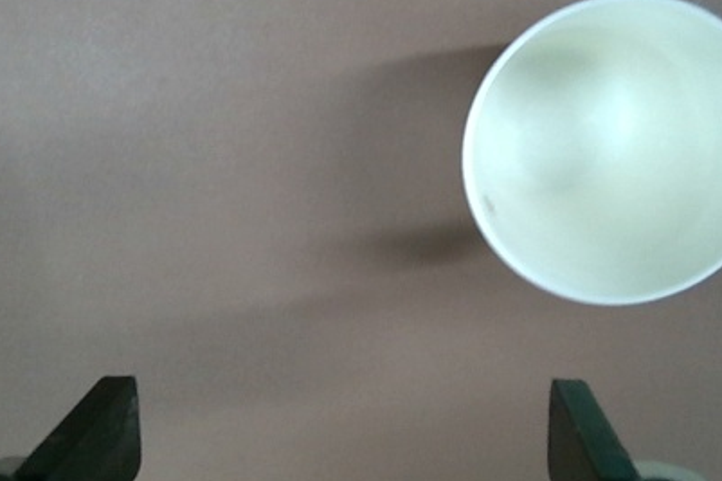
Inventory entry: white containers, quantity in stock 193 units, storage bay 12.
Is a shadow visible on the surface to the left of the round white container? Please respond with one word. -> Yes
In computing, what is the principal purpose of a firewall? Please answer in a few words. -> Filtering network traffic for security
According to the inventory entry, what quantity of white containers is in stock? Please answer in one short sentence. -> The quantity in stock is 193 units.
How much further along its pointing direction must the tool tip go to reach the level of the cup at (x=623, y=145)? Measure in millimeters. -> approximately 89mm
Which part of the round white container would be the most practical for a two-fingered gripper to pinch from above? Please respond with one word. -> Rim
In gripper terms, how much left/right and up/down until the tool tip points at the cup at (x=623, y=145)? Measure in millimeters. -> right 94mm, up 58mm
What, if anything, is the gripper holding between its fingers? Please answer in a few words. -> Nothing; it is empty.
